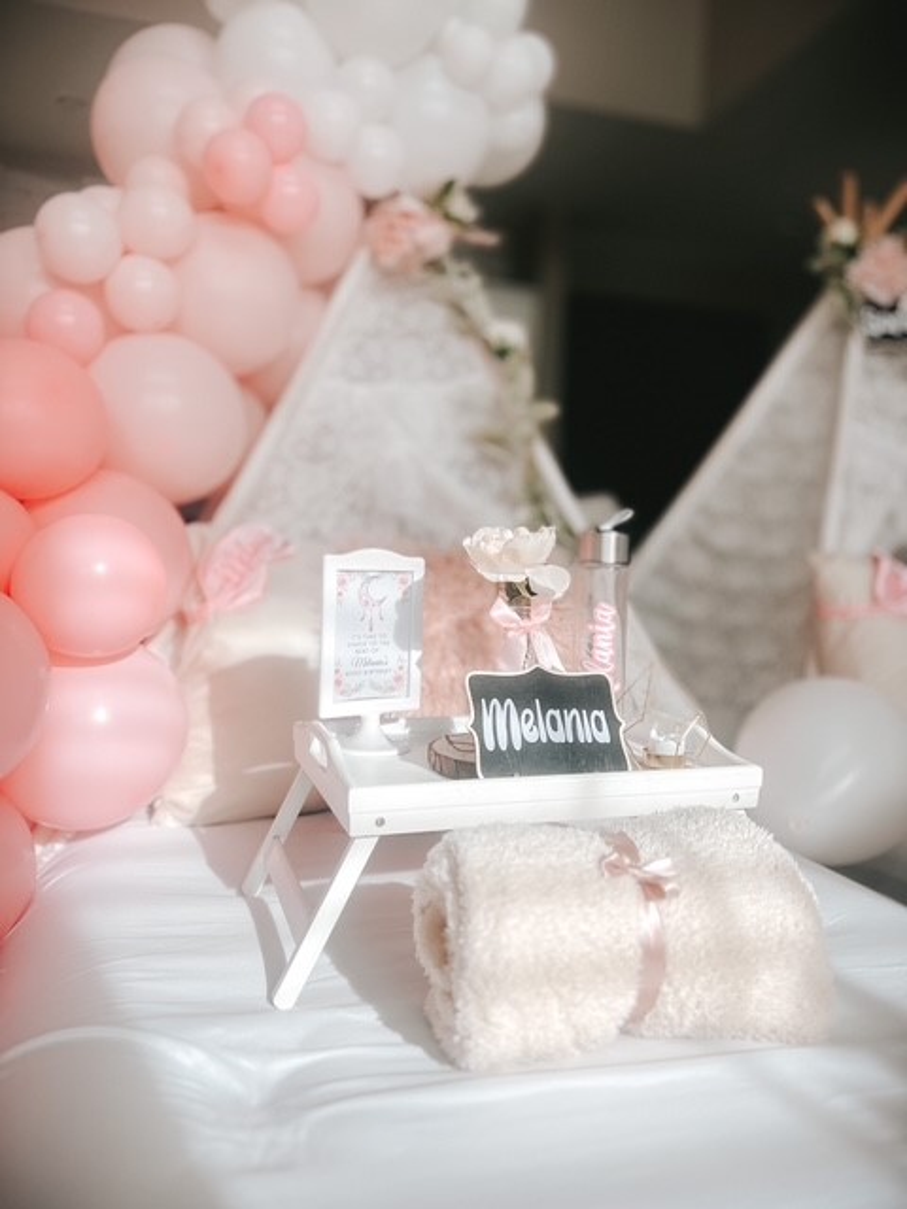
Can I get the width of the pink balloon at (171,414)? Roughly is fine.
0.3 m.

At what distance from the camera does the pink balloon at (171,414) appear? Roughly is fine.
2.3 m.

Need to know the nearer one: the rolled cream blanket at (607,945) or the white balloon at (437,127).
The rolled cream blanket.

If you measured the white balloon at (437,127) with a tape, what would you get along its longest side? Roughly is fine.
0.2 m.

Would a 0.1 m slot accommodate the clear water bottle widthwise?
Yes.

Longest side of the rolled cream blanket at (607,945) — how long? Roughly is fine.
0.5 m.

